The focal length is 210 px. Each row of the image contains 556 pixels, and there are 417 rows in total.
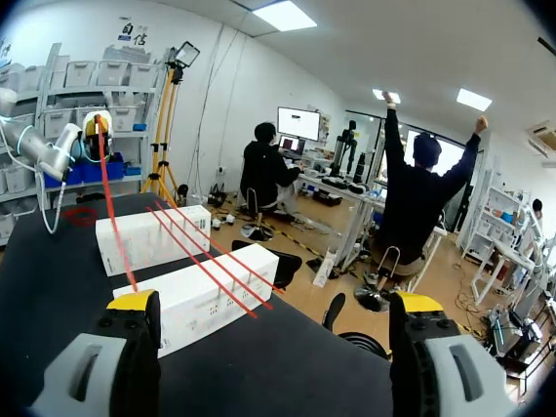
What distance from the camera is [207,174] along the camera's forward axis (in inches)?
112.90

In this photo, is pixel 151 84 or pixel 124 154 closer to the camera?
pixel 151 84

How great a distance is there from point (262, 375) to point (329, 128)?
562.1cm

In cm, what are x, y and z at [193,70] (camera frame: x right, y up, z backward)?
(-106.7, 174.4, -202.2)

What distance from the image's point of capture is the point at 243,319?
33.6 centimetres

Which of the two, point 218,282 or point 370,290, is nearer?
point 218,282

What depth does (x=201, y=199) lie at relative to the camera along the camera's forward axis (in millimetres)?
2183

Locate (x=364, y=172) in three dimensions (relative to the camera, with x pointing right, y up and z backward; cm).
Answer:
(239.3, 99.3, -529.0)

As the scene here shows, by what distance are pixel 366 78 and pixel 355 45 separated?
52.00 inches

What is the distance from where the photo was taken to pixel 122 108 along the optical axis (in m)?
1.21

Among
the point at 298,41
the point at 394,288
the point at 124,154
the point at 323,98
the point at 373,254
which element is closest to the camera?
the point at 373,254

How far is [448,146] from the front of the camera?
1.31 metres

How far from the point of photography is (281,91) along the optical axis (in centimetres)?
335.5

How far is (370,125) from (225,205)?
4.72m

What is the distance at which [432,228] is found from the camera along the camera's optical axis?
109.5 cm

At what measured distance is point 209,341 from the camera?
0.27 metres

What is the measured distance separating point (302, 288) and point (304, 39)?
3204 millimetres

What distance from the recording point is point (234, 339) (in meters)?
0.29

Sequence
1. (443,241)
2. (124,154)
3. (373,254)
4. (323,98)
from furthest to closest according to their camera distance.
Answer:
(323,98)
(443,241)
(124,154)
(373,254)

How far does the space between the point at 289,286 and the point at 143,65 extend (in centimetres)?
235.2

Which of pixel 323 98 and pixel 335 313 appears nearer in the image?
pixel 335 313

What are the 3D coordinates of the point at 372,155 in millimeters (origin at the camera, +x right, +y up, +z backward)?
(2603, 1445, -5133)

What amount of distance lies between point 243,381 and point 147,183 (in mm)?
1956
